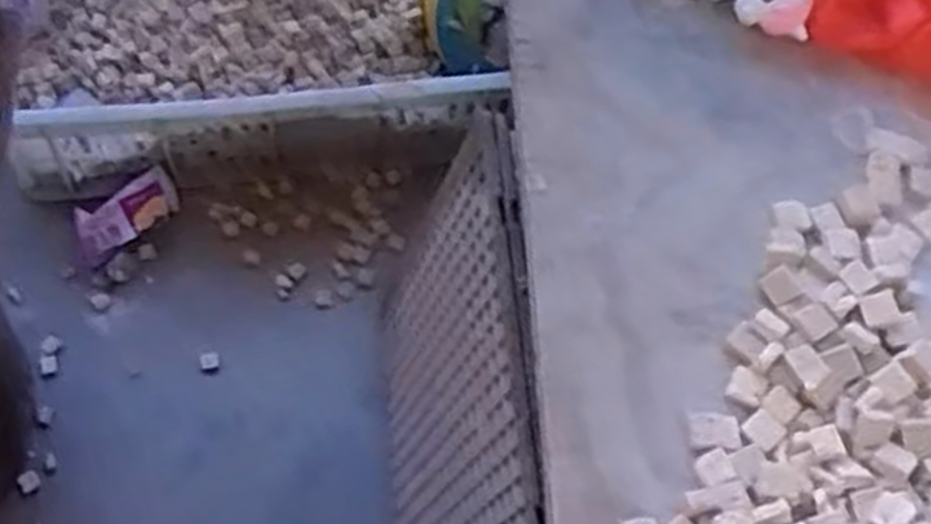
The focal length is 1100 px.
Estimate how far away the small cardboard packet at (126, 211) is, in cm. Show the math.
Edges: (77, 243), (176, 190)
Actual size: about 10.8 cm
Size in pixels = sqrt((176 - 77)^2 + (243 - 190)^2) = 112 px
Depth = focal length * actual size / size in pixels = 1100 * 10.8 / 112 = 106.1 cm
